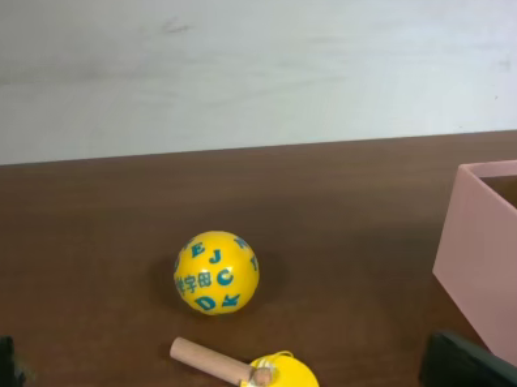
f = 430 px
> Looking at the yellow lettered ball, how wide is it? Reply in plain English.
Around 6.1 cm, I'd say.
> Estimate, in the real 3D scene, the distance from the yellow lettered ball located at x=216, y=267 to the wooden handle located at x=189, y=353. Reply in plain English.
That's roughly 6.1 cm.
